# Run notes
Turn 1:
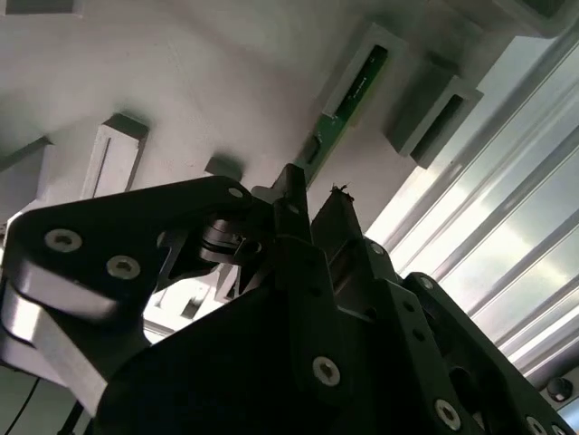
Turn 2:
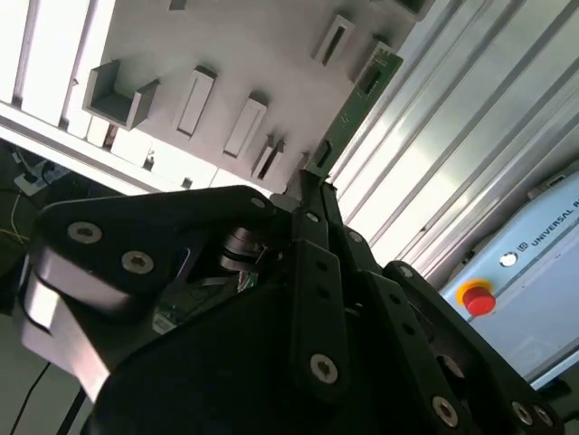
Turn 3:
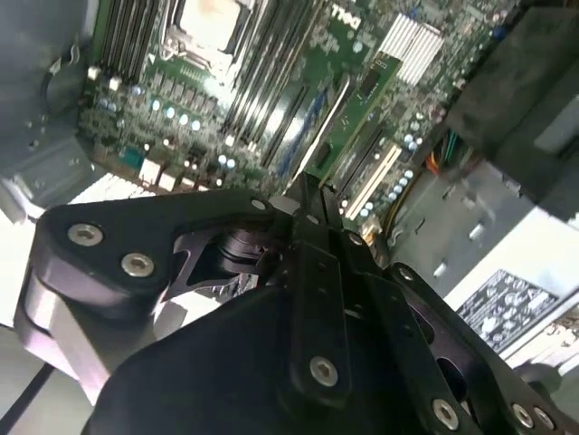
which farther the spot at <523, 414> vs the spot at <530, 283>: the spot at <530, 283>
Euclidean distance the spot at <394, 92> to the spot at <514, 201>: 147 millimetres
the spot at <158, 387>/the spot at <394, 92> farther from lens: the spot at <394, 92>
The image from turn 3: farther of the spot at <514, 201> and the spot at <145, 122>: the spot at <145, 122>
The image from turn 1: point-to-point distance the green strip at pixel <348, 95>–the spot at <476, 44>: 60 millimetres
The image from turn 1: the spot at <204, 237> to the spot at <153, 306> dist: 153 millimetres
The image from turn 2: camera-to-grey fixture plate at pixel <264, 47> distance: 283 millimetres
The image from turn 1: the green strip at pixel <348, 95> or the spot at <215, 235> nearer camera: the spot at <215, 235>
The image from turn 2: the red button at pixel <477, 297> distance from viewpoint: 359 millimetres
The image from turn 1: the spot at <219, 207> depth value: 104 millimetres
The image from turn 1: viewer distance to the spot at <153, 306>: 232 millimetres
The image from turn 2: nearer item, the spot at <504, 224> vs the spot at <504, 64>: the spot at <504, 64>
